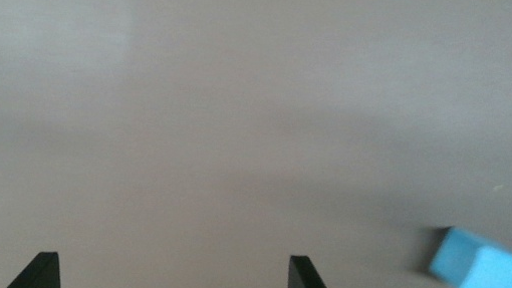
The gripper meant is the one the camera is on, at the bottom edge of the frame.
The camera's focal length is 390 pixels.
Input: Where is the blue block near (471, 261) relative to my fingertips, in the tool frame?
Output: Right by 31.4 cm, then down by 10.8 cm, then forward by 25.8 cm
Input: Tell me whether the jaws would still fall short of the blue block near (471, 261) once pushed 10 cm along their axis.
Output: Yes
